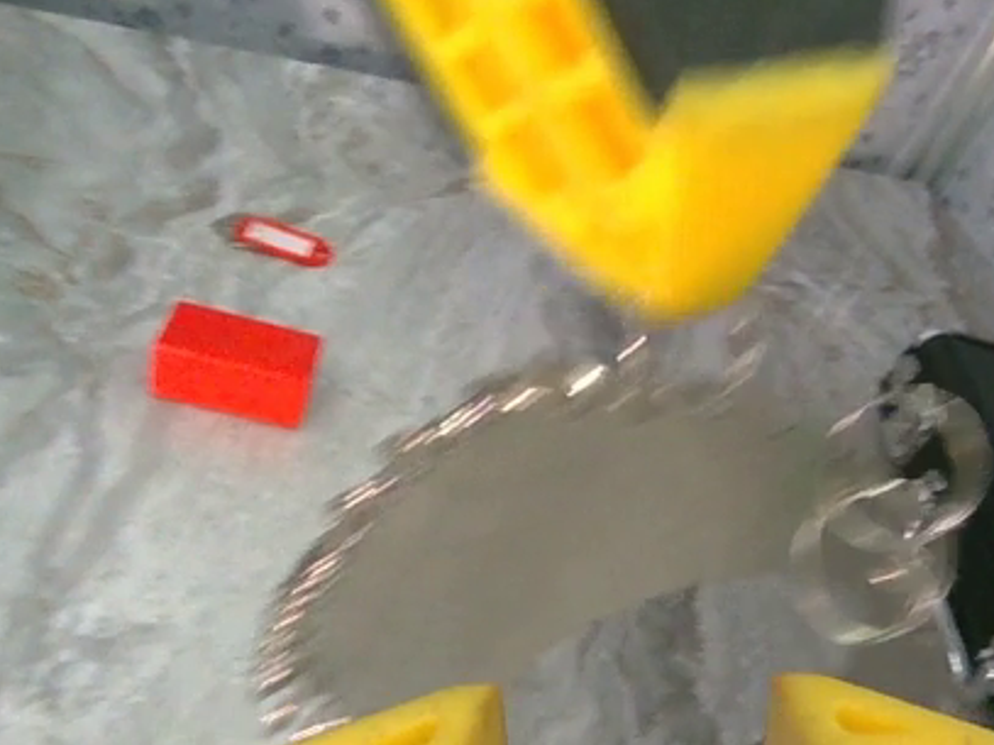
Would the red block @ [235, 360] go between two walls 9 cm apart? Yes
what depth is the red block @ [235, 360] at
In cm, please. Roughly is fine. 37 cm
